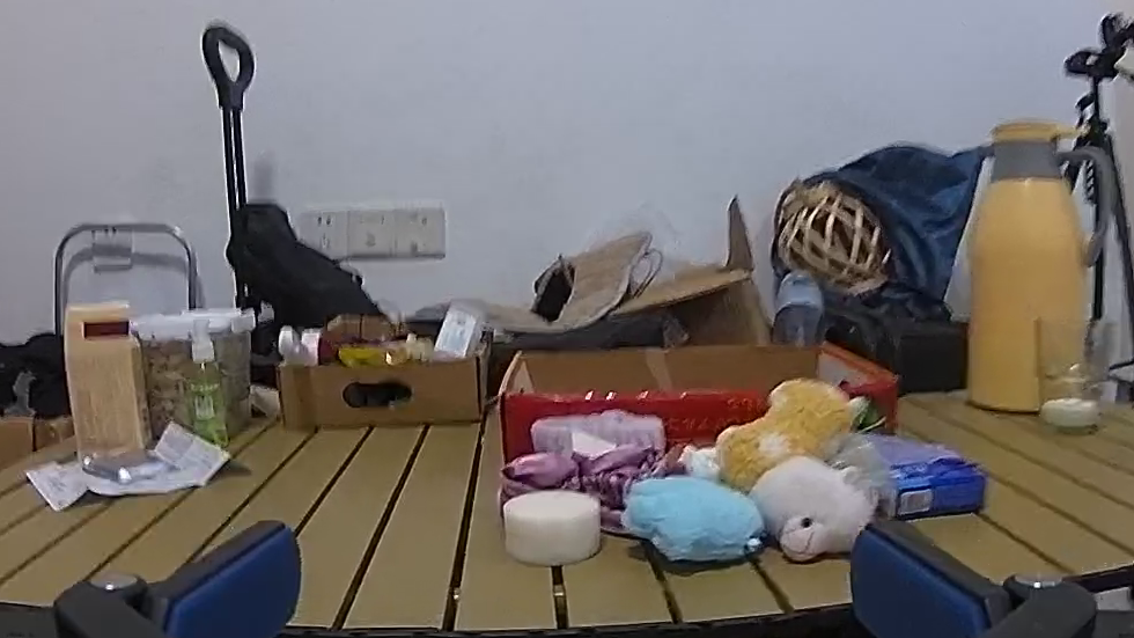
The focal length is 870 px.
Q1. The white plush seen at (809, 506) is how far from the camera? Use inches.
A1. 19.5 in

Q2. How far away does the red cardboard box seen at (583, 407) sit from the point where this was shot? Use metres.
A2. 0.679 m

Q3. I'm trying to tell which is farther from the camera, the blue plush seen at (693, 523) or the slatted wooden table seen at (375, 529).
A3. the slatted wooden table

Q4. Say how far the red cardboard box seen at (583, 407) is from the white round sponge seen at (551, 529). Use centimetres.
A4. 18.3 cm

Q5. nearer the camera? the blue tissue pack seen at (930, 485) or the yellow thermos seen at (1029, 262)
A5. the blue tissue pack

